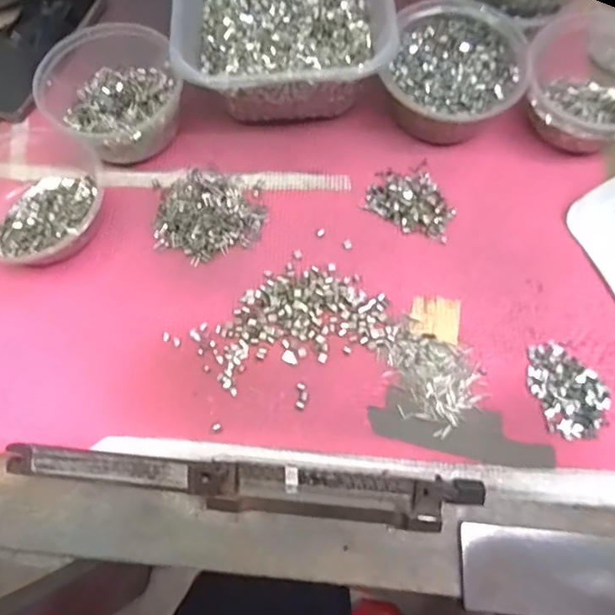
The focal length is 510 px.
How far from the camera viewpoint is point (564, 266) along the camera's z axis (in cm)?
39.1

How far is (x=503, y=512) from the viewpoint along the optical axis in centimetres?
34.0

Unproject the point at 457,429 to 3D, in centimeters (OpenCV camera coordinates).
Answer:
(10.2, 8.3, 35.2)

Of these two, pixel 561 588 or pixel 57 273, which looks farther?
pixel 57 273

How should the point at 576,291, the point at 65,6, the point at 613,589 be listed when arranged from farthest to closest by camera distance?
the point at 65,6 → the point at 576,291 → the point at 613,589

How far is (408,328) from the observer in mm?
377

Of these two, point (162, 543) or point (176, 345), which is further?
point (176, 345)

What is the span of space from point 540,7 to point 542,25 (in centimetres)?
1.4

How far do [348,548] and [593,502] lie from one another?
0.530 ft

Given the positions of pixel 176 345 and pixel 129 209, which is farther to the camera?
pixel 129 209

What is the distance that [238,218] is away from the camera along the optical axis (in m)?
0.409

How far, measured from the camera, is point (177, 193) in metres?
0.417

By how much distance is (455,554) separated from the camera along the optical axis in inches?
13.08

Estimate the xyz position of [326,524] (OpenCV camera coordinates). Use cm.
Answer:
(1.3, 14.5, 34.6)

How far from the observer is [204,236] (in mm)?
404

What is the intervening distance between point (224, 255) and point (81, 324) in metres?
0.119

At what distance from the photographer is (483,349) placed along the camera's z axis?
37.1 cm

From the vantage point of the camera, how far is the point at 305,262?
1.308ft

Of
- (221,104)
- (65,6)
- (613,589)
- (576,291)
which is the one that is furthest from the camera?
(65,6)

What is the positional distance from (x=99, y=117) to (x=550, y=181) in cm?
37.9

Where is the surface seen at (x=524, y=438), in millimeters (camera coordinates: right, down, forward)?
(146, 88, 347)

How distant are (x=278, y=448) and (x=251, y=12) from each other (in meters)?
0.362

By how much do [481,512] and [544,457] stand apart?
0.055m
